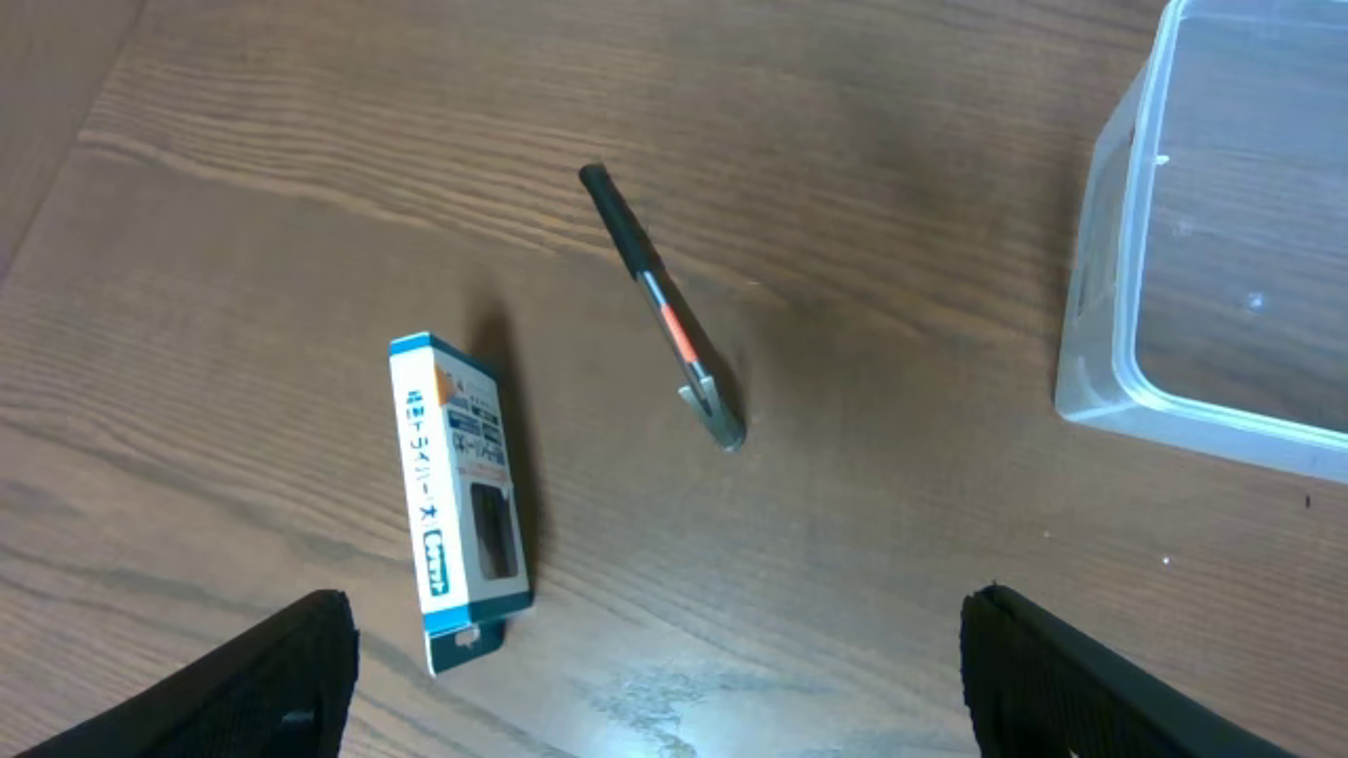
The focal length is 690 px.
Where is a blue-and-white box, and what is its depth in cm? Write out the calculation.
Position in the image: (447, 401)
Opposite edges: (438, 339), (483, 654)
Apparent size = sqrt((483 - 438)^2 + (654 - 339)^2) = 318 px
True size: about 15.3 cm
Depth = focal length * true size / apparent size = 690 * 15.3 / 318 = 33.2 cm
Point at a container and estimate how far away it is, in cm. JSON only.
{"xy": [1205, 325], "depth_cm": 34.2}
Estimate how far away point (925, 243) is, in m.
0.373
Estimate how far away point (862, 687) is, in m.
0.327
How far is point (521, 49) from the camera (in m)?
0.440
